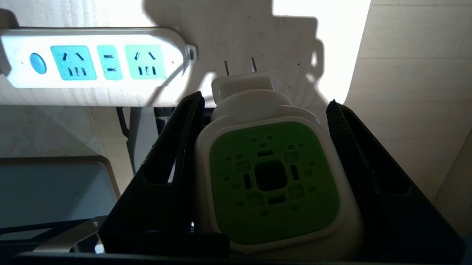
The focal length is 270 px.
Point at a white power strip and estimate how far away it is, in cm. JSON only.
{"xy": [106, 57], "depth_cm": 26.7}
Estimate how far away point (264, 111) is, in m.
0.100
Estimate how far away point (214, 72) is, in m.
0.292
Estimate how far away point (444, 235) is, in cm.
6.7
